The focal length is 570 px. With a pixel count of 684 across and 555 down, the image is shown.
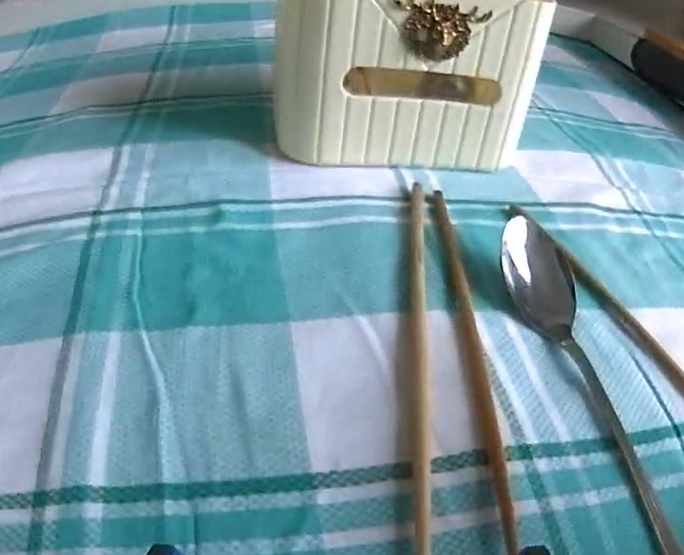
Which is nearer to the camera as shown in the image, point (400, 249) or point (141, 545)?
point (141, 545)

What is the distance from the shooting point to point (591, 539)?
171 mm

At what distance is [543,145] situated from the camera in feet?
1.408

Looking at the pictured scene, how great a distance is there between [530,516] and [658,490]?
0.207 feet

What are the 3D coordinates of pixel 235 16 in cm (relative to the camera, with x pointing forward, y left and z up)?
(64.9, 12.9, 33.3)

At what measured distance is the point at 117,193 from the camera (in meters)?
0.317

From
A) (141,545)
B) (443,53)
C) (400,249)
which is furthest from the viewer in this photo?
(443,53)

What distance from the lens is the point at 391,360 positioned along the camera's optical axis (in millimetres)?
230

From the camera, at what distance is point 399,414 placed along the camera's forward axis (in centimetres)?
20.9

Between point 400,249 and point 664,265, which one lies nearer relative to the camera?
point 400,249

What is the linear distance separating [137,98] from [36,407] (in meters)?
0.316

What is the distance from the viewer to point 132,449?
0.611 ft

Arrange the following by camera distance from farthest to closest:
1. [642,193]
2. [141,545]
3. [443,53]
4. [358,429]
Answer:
[642,193]
[443,53]
[358,429]
[141,545]

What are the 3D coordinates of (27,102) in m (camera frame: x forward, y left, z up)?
(0.444, 0.279, 0.174)

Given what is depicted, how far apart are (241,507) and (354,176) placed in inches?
8.91

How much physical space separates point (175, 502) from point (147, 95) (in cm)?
36.9

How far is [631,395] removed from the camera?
0.229 m

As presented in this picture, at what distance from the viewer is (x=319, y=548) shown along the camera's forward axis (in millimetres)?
164

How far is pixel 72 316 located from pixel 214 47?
412 millimetres

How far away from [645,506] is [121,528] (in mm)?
193

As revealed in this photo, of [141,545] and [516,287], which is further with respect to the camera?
[516,287]

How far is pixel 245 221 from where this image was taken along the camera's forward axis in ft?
0.987

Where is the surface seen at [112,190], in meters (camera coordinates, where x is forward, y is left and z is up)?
(0.319, 0.135, 0.057)
